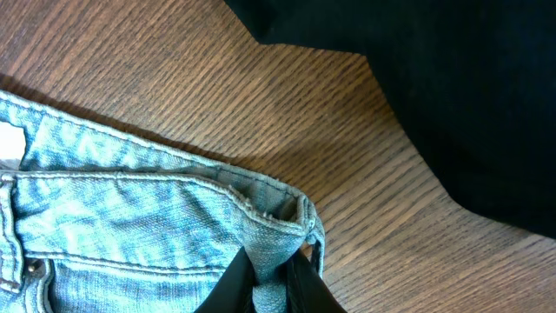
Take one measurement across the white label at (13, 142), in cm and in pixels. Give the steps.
Actual size ≈ 1.9 cm
Edge pixels: (13, 126), (13, 169)
Apparent size = 169 − 126 = 43 px
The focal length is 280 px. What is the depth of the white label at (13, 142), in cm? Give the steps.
Depth = focal length × actual size ÷ apparent size = 280 × 1.9 ÷ 43 = 12.4 cm
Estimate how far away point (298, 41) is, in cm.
9.1
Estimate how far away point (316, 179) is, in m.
0.105
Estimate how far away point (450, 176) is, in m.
0.096
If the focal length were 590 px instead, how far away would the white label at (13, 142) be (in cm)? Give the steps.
Depth = focal length × actual size ÷ apparent size = 590 × 1.9 ÷ 43 = 26.1 cm
